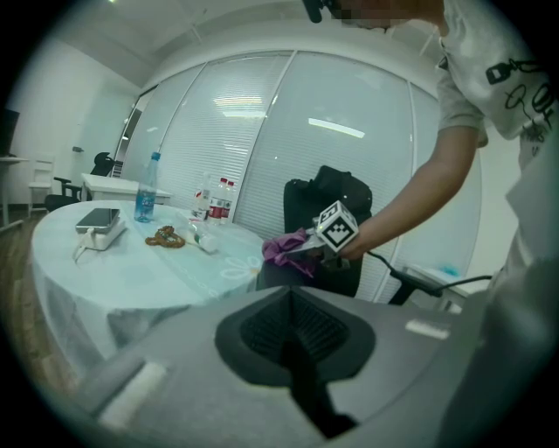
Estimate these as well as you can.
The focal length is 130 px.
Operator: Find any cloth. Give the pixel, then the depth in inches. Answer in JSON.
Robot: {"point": [281, 251], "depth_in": 13.4}
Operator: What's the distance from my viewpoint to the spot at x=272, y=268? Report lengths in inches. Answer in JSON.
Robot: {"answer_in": 11.7}
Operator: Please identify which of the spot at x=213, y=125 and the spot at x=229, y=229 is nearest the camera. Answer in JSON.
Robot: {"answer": "spot at x=229, y=229"}
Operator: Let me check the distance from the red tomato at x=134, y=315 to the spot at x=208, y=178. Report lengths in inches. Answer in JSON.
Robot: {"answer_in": null}
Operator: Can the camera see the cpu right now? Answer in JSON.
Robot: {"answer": false}
